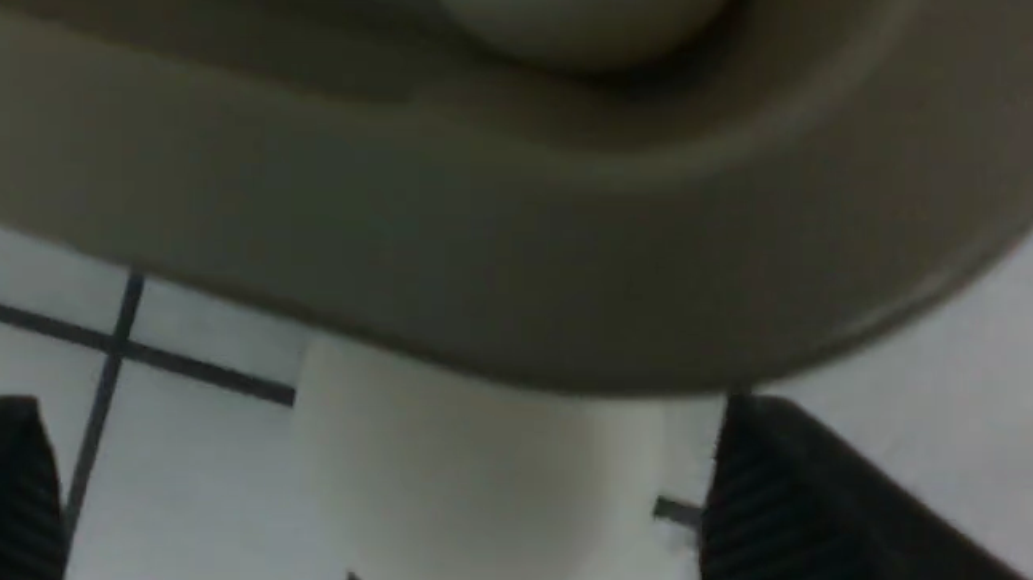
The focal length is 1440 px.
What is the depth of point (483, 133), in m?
0.094
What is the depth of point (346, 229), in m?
0.094
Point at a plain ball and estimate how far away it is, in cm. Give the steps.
Location: (488, 486)
Edge pixels: (299, 458), (647, 530)
Size in pixels = √((647 − 299)² + (530 − 458)²) = 355 px
Real size ≈ 3.9 cm
Distance from the camera = focal length × real size / size in pixels = 1440 × 3.9 / 355 = 15.8 cm
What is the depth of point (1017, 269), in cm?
16.4
